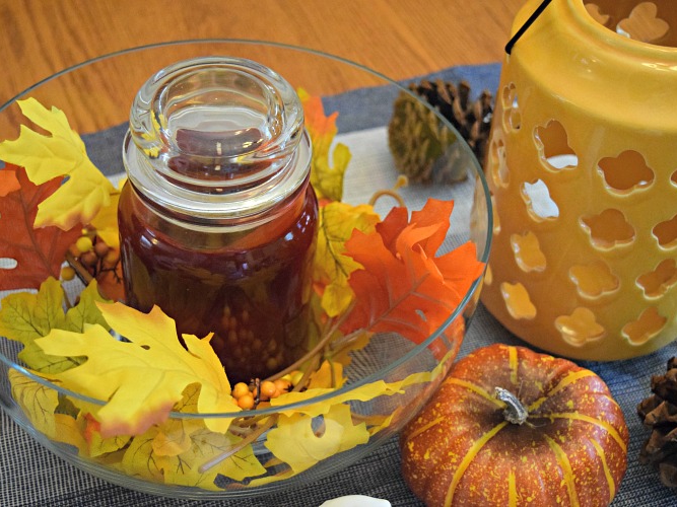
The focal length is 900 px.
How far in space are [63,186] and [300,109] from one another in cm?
15

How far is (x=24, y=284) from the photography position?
1.78ft

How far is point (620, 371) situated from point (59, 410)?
0.37 m

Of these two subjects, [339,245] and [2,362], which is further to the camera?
[339,245]

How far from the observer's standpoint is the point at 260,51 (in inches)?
24.4

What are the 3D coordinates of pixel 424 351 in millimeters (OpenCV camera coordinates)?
(42, 48, 442)

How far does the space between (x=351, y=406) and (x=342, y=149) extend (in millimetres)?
214

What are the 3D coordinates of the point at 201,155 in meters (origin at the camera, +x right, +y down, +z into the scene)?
(-0.06, -0.05, 0.43)

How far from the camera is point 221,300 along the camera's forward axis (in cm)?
47

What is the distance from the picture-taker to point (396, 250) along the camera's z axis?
0.50 meters

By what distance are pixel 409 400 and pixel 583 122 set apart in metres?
0.18

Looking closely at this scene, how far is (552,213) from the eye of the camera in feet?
2.12

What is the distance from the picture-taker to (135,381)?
1.30 ft

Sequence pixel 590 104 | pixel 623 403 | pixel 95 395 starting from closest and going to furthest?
pixel 95 395
pixel 590 104
pixel 623 403

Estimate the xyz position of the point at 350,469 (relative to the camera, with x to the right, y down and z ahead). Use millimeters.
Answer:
(7, 129, 539)

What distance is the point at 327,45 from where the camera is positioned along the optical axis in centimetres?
85

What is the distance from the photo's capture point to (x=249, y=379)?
52 centimetres

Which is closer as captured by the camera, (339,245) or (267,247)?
(267,247)

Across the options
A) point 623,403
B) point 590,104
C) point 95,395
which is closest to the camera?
point 95,395

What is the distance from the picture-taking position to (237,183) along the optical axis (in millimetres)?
430

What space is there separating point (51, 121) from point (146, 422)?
198mm

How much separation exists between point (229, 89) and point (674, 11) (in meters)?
0.31

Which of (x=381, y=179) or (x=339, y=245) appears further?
(x=381, y=179)
